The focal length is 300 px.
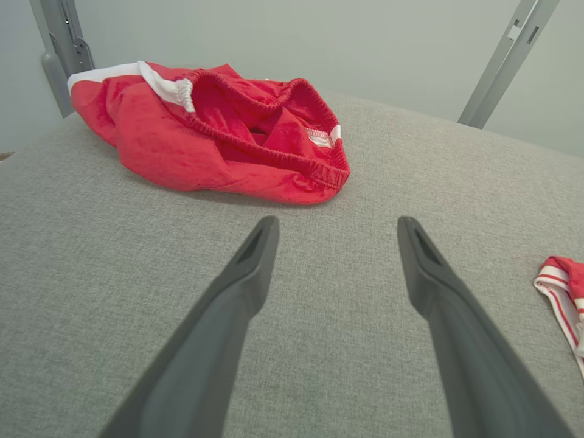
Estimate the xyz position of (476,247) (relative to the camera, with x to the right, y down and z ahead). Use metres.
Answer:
(0.158, 0.025, 0.237)

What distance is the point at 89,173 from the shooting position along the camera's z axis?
0.256 meters

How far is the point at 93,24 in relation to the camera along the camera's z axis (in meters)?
0.731

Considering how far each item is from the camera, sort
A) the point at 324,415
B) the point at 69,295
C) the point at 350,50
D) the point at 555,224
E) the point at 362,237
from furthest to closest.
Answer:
the point at 350,50, the point at 555,224, the point at 362,237, the point at 69,295, the point at 324,415

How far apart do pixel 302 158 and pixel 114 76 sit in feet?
0.607

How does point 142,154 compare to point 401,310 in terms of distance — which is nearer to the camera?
point 401,310

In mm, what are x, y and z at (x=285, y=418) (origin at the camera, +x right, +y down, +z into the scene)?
(-3, 107, 161)

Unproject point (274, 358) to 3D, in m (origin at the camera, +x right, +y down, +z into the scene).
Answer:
(-0.010, 0.081, 0.176)

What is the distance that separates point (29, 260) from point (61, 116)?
696mm

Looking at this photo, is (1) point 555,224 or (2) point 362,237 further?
(1) point 555,224

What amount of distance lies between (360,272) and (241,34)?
2.240 feet

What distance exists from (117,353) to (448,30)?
2.531 ft

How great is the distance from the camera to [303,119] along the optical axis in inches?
12.03

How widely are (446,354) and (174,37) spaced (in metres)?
0.860

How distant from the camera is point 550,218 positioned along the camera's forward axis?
10.84 inches

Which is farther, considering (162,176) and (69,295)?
(162,176)

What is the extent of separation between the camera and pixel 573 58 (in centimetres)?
56.0

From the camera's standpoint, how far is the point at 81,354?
171 mm

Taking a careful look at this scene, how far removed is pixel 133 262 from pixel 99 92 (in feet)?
0.532

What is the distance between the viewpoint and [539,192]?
307 mm

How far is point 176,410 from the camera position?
0.057 meters

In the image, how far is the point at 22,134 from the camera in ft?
2.056

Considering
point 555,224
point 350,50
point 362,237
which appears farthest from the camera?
point 350,50
